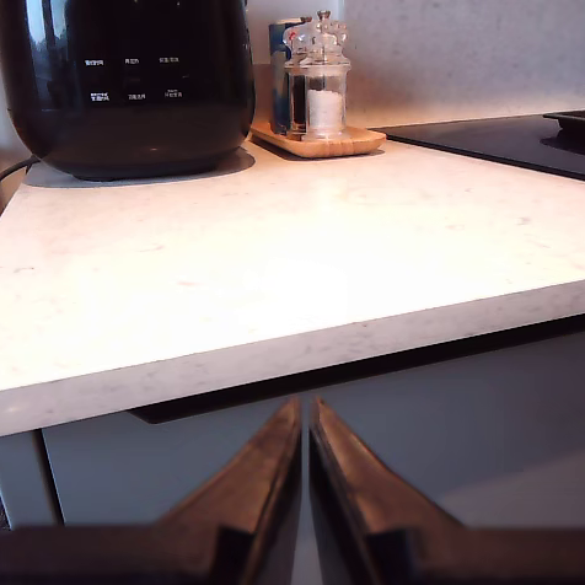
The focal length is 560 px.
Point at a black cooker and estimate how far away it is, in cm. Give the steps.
Position in the image: (122, 80)
Edges: (5, 90), (255, 90)
Apparent size = 255 - 5 = 250 px
Actual size ≈ 23.2 cm
Distance = focal length · actual size / apparent size = 560 · 23.2 / 250 = 52.0 cm
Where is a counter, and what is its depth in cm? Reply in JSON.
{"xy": [300, 270], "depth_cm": 29.4}
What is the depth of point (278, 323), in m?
0.234
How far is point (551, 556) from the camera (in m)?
0.054
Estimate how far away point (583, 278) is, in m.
0.270
